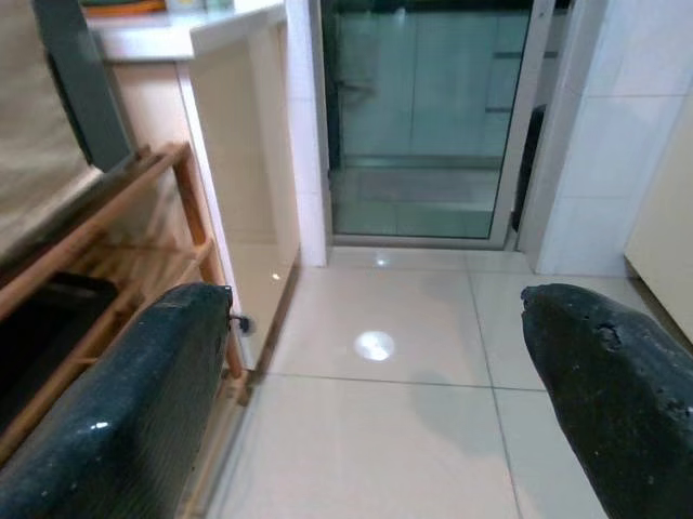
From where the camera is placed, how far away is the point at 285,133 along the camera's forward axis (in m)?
1.110

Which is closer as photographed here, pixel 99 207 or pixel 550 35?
pixel 99 207

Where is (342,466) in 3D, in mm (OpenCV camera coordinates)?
(-4, 416, 854)

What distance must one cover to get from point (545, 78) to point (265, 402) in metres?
1.078

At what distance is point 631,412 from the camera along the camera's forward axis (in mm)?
65

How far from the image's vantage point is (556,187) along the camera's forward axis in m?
1.164

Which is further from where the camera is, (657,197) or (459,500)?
(657,197)

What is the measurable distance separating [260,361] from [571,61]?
106.6 centimetres

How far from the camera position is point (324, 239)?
1.322 m

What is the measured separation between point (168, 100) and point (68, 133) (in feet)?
0.705

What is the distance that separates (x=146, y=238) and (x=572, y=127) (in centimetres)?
100.1

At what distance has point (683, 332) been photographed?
3.316ft

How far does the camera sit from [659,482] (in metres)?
0.061

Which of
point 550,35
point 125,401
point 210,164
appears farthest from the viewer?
point 550,35

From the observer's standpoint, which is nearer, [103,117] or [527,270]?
[103,117]

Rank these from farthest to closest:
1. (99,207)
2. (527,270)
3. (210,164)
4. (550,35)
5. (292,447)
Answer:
(527,270)
(550,35)
(292,447)
(210,164)
(99,207)

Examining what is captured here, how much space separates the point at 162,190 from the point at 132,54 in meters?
0.200

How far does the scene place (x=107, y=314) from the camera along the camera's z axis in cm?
59.5

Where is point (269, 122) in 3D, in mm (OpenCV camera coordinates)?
(-170, -294, 985)

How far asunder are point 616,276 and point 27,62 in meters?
1.399

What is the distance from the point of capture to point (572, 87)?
1075 millimetres

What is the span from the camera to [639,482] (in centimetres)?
6.5

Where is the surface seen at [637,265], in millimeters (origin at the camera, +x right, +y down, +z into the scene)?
(783, 32, 1166)
